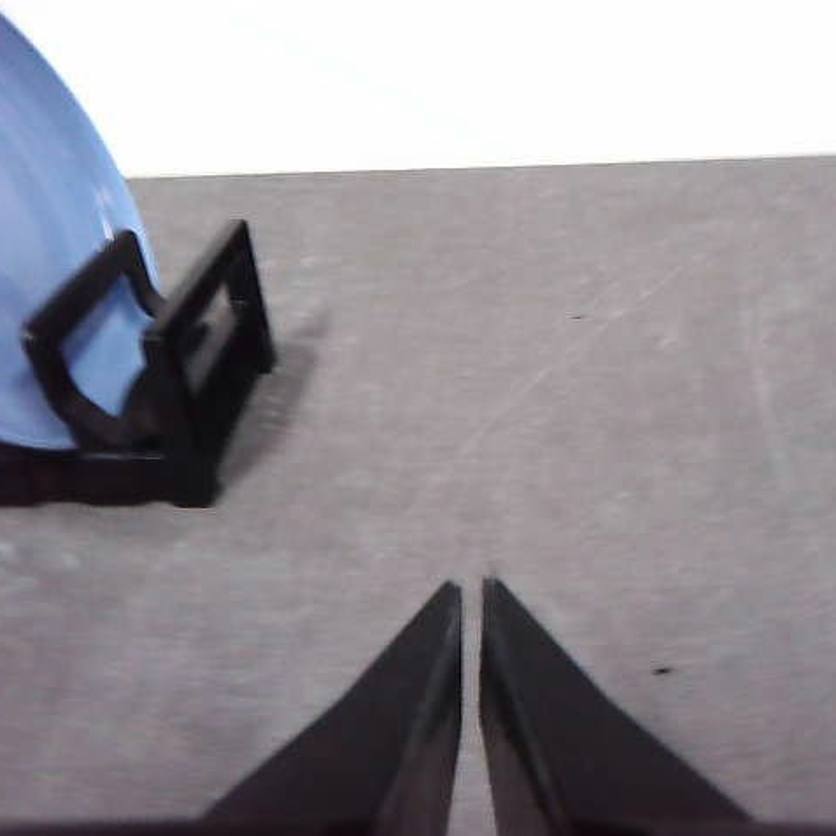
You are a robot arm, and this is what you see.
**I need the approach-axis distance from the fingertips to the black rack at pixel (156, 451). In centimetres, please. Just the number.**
19.1

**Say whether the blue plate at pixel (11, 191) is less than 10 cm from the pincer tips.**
No.

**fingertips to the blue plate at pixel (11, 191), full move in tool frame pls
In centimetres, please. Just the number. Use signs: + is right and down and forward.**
[-20.5, -3.8, 26.5]

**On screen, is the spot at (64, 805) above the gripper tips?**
No.

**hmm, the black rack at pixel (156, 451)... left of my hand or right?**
left

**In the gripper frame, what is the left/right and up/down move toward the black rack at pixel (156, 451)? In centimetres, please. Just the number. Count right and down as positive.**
[-12.7, 5.7]

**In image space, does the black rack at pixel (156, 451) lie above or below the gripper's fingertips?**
Above.

